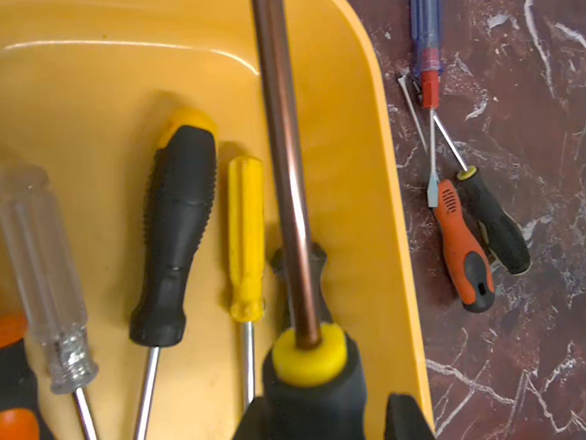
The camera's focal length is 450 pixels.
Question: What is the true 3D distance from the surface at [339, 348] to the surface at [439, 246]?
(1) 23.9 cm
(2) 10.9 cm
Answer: (1)

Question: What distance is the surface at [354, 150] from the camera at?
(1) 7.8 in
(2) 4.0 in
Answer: (1)

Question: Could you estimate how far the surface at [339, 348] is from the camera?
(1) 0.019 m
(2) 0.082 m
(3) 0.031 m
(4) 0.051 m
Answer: (2)

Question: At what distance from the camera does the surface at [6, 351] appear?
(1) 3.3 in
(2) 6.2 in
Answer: (2)

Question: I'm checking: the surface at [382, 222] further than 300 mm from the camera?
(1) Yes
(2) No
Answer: (2)

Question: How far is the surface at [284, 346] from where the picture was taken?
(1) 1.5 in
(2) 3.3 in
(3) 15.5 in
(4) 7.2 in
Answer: (2)

